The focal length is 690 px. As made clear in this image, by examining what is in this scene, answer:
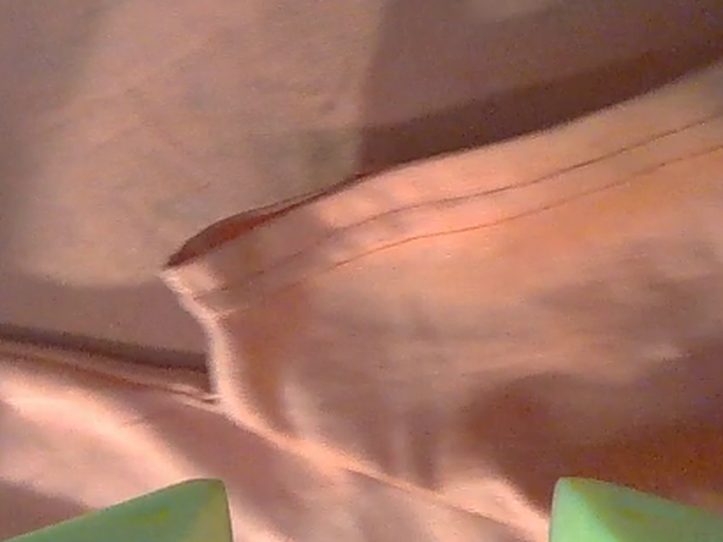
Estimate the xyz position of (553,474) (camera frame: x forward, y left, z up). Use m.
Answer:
(0.163, -0.045, -0.048)

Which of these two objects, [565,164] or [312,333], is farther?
[312,333]

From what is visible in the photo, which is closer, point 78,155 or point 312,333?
point 312,333

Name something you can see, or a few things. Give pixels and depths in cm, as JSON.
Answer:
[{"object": "cloth", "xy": [519, 271], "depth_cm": 16.4}]

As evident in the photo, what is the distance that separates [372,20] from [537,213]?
6.6cm

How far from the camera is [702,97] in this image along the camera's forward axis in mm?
134

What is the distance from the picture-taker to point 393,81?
0.568 ft

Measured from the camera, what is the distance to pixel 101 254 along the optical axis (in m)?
0.244

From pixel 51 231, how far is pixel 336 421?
0.456 feet

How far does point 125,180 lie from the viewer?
231mm

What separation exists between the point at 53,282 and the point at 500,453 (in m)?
0.180

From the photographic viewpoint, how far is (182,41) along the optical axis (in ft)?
0.683

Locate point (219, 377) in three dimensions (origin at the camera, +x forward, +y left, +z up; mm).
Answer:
(185, 38, -28)

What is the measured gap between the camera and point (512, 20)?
0.506ft

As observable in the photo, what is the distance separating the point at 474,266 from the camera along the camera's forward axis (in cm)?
17.0

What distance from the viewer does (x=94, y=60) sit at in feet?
0.756

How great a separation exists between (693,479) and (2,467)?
0.280m

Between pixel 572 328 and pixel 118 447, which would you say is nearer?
pixel 572 328
